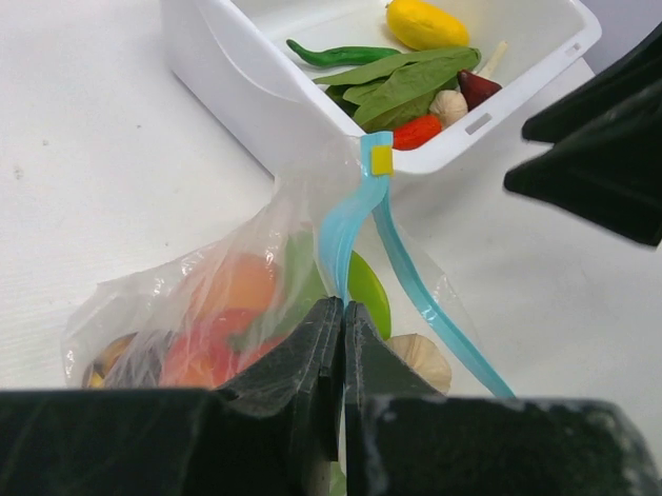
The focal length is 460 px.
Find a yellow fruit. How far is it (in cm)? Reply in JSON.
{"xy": [426, 23], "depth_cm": 58.0}
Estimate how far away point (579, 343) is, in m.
0.489
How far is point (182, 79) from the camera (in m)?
0.445
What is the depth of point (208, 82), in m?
0.406
